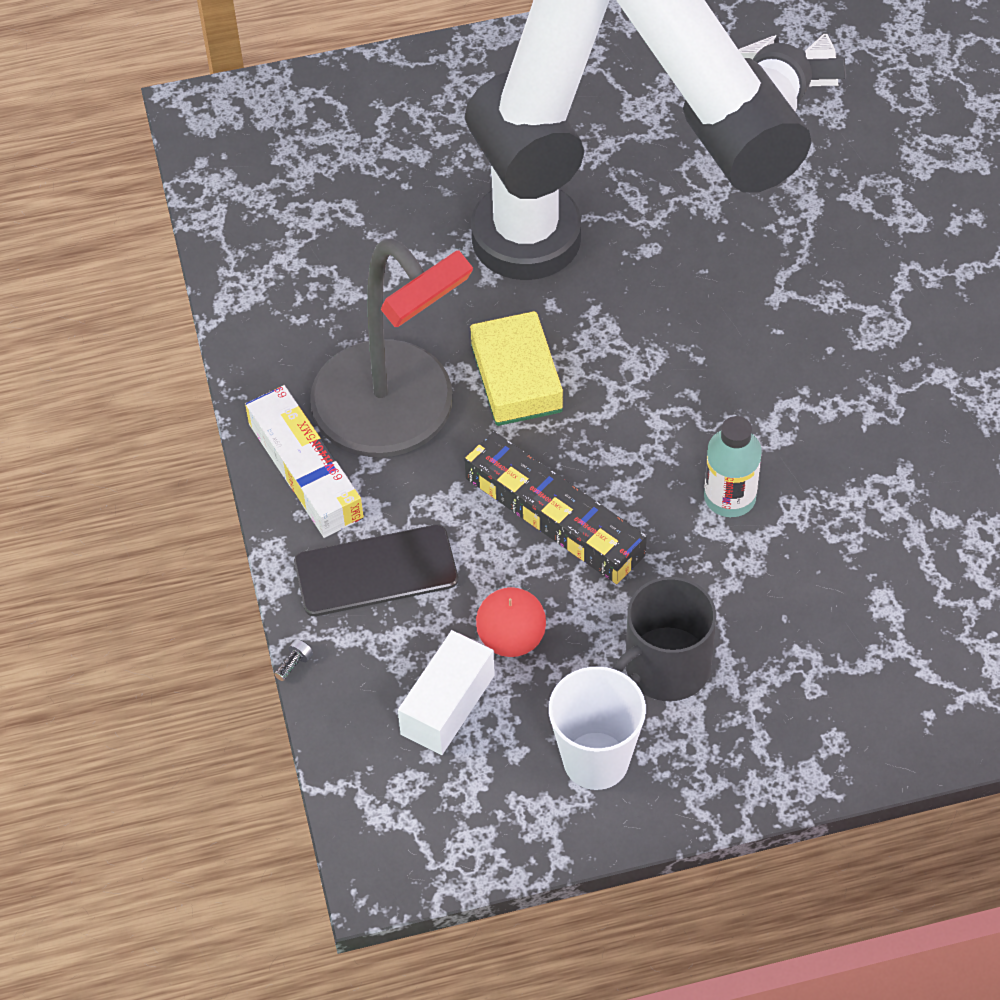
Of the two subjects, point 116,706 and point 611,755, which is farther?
point 116,706

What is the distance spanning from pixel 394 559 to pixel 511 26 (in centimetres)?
77.0

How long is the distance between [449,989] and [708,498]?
0.911 metres

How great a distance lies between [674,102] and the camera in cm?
271.2

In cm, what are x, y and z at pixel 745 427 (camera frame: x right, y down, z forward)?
(24.1, -7.1, 230.2)

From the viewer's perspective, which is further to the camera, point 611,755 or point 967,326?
point 967,326

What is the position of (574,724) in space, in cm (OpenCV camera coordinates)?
(7.1, 21.3, 221.9)

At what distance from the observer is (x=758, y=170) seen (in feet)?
7.664

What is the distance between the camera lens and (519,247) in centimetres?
254.8

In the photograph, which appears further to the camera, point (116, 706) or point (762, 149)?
point (116, 706)

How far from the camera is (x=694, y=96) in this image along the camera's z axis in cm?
231.5

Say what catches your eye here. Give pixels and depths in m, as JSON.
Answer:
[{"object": "cup", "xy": [596, 723], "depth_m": 2.230}, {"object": "block", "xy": [446, 692], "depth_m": 2.217}]

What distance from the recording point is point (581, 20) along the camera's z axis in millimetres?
2312

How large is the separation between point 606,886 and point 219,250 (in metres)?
0.868

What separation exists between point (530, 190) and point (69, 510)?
1215mm

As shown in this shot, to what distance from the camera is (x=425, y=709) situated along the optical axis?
2207mm

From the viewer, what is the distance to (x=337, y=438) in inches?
95.75

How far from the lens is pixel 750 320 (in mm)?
2527
